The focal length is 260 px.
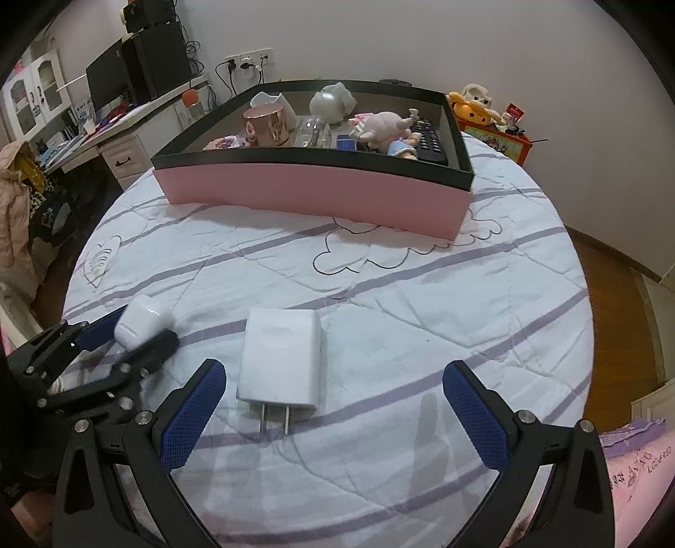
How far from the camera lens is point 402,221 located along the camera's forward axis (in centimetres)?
18.3

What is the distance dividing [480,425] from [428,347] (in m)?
0.066

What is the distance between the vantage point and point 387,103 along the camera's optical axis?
0.289 m

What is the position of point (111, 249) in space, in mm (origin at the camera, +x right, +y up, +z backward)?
(-234, 41, -199)

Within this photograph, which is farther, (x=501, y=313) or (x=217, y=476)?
(x=501, y=313)

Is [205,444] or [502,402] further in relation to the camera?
[205,444]

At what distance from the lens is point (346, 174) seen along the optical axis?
164 millimetres

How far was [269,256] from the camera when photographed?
181 mm

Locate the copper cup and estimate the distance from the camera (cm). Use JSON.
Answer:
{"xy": [268, 127], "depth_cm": 22.3}

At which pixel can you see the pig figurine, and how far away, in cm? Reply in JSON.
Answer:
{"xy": [386, 128], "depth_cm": 19.0}

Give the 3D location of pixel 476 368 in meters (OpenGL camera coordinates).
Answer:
(0.083, -0.045, -0.128)

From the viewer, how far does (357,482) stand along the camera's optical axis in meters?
0.101

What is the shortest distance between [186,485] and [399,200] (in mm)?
225

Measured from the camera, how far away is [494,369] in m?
0.126

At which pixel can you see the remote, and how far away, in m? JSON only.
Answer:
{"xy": [427, 141], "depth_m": 0.234}

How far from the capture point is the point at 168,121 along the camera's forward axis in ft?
2.511

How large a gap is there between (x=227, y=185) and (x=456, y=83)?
3.661ft

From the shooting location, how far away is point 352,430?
0.379 feet

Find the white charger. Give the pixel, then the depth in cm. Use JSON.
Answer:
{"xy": [282, 363], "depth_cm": 12.1}

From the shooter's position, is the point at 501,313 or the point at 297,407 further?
the point at 501,313

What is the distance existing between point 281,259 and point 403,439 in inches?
5.39

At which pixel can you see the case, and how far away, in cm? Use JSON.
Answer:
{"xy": [143, 322], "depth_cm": 13.8}
